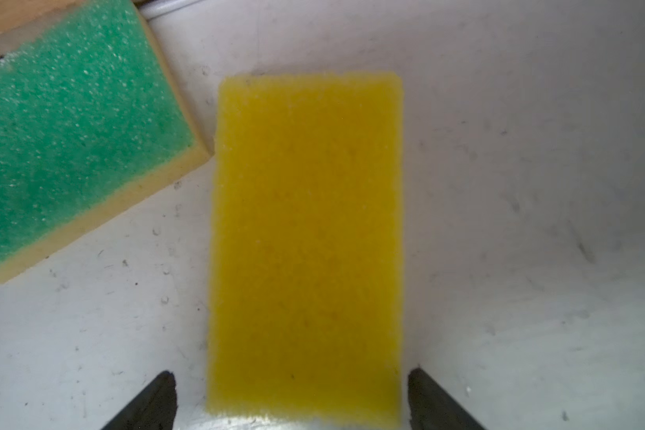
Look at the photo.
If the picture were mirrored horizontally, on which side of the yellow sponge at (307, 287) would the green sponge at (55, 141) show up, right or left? right
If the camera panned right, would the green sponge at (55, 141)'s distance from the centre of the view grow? yes
